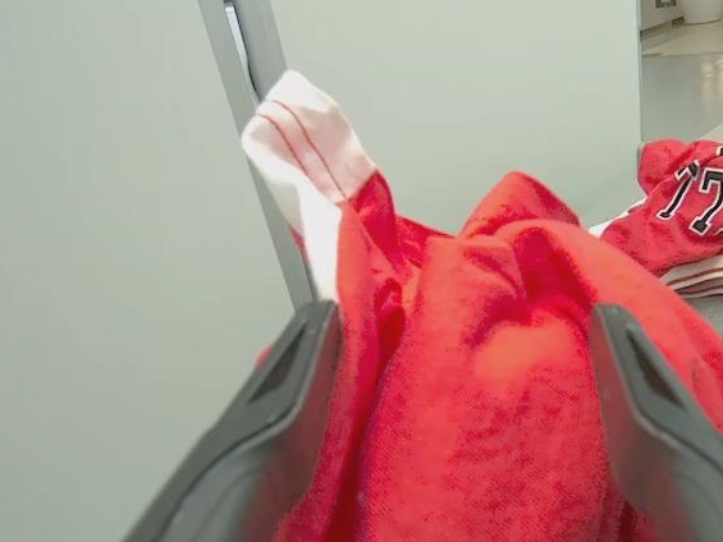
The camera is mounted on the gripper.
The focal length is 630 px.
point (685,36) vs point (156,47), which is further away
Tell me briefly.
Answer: It's point (685,36).
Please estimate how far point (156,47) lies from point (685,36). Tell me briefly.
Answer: ~469 cm
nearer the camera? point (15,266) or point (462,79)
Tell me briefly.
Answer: Point (15,266), by the look of it.
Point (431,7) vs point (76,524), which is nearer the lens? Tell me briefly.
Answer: Point (76,524) is closer.
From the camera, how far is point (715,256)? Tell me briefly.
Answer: Depth: 44 cm.
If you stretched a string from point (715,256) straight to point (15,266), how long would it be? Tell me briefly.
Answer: roughly 56 cm
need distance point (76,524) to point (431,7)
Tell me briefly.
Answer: I'd say 73 cm.
